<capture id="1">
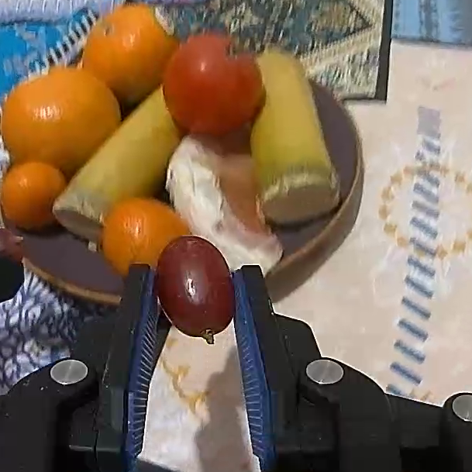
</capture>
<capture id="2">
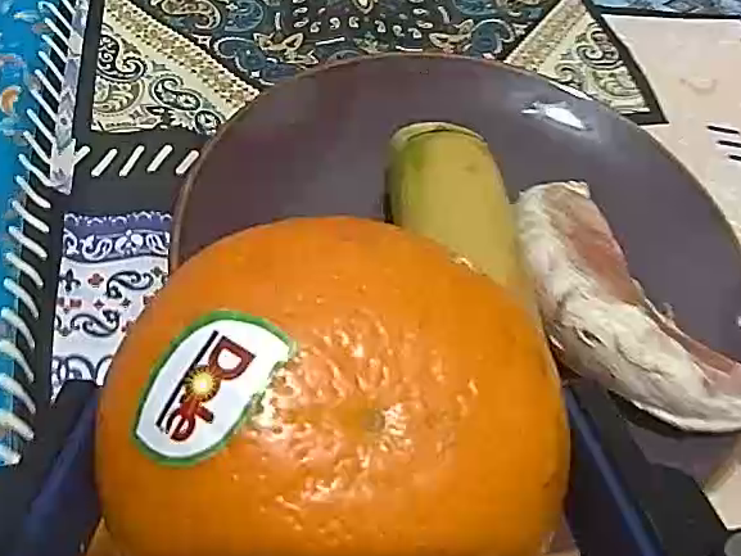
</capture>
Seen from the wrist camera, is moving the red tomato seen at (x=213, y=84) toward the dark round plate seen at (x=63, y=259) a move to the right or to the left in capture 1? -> left
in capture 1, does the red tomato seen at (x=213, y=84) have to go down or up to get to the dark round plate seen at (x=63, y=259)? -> down
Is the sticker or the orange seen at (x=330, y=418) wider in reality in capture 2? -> orange
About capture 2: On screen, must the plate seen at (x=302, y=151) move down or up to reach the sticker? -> down
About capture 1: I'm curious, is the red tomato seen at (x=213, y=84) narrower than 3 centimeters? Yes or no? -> No
